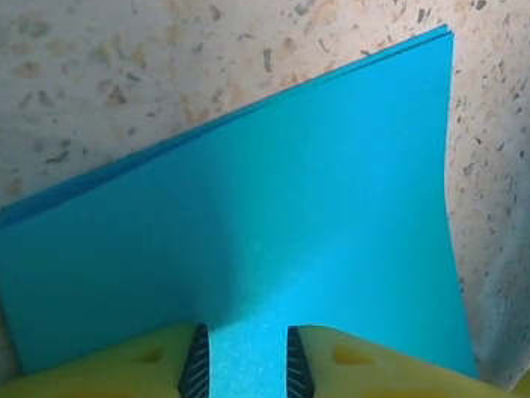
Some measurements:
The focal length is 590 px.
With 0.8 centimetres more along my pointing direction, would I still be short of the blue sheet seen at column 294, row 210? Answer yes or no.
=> yes
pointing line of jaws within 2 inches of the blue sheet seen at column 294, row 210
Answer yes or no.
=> yes
